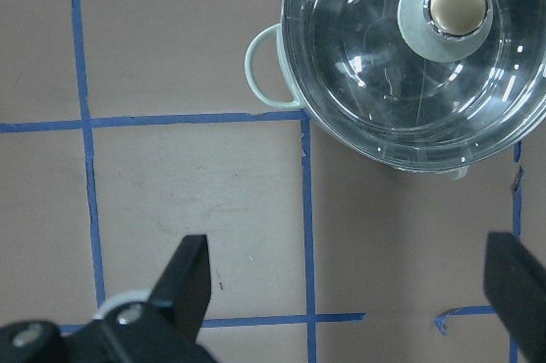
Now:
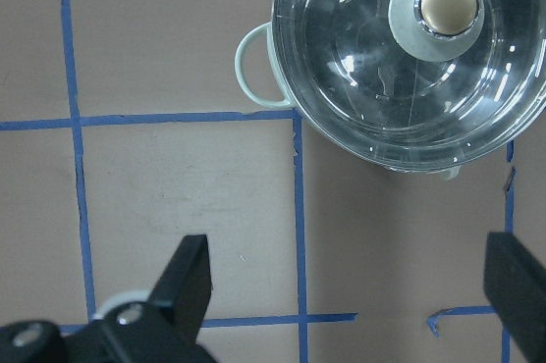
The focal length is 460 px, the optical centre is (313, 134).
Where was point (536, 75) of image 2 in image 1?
[544, 74]
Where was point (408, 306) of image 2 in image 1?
[416, 306]
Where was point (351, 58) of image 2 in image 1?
[359, 58]
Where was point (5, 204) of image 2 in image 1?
[16, 205]
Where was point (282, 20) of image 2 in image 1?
[291, 21]
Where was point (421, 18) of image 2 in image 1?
[430, 18]
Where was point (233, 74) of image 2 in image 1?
[242, 75]
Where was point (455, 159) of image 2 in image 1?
[463, 159]
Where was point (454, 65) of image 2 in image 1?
[461, 65]
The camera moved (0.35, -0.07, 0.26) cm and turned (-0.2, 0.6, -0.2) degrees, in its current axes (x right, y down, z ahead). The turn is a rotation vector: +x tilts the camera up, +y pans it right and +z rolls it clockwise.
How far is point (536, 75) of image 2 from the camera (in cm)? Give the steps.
Match in image 1: (544, 74)
Lens distortion: small
Corrected for the turn = (544, 74) rotated by (0.2, -0.6, 0.2) degrees = (538, 73)
Shift in x = 538 - 536 = 2 px, too small to triangulate
Depth ≈ 37.7 cm
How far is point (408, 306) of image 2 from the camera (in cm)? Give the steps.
Match in image 1: (416, 306)
Lens distortion: small
Corrected for the turn = (416, 306) rotated by (0.2, -0.6, 0.2) degrees = (410, 304)
Shift in x = 410 - 408 = 2 px, too small to triangulate
Depth ≈ 52.9 cm
